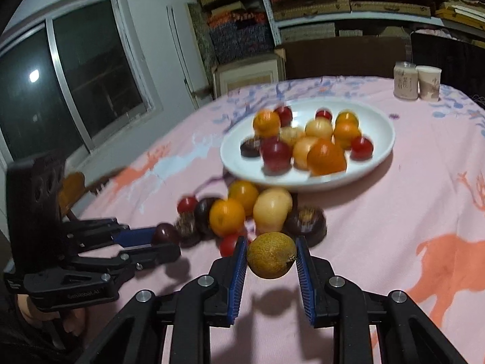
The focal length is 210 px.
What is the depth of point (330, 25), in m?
1.03
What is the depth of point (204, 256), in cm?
20.0
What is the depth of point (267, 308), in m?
0.15
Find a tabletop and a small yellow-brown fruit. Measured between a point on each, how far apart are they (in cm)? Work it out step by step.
Tabletop: pixel (424, 203), depth ≈ 17.8 cm
Small yellow-brown fruit: pixel (271, 255), depth ≈ 10.7 cm
Difference in the image plane ≈ 16.1 cm
Depth difference = 17.8 - 10.7 = 7.1 cm
Straight-line distance = √(difference in the image plane² + depth difference²) = √(16.1² + 7.1²) = 17.6 cm
